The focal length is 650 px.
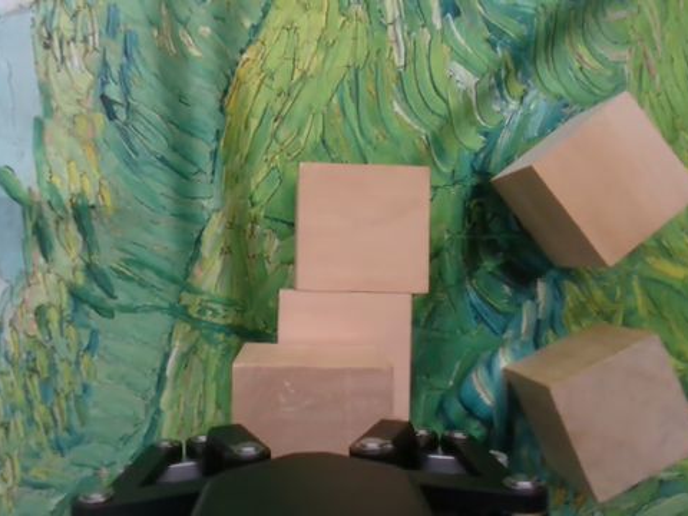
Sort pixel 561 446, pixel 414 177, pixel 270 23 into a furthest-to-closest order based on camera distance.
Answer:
pixel 270 23
pixel 561 446
pixel 414 177

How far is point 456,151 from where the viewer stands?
14.03 inches

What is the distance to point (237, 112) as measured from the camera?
0.341m

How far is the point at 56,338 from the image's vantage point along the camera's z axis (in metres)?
0.331

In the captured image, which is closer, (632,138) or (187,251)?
(632,138)

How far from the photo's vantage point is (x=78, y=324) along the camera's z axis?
333 mm

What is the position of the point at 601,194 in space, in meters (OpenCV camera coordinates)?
(0.118, -0.029, 0.303)

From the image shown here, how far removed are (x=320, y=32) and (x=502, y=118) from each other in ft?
0.361

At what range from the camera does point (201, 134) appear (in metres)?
0.336

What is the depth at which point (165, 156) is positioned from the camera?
13.33 inches

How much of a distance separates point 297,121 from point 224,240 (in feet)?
0.247

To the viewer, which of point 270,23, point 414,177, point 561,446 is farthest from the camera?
point 270,23

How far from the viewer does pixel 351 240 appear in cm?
29.1

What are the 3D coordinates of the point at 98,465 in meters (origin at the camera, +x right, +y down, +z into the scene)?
(-0.127, 0.107, 0.332)

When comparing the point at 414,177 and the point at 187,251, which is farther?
the point at 187,251

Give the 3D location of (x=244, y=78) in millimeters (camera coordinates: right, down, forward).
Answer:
(-53, -96, 343)

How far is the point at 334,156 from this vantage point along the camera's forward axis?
34.9 cm

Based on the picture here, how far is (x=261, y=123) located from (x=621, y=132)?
0.581 feet

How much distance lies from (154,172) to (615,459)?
265mm

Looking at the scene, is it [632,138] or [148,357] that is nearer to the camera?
[632,138]

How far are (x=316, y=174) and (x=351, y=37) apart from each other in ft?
0.335

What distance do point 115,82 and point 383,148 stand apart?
5.75 inches

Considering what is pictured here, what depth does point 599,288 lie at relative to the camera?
361 mm
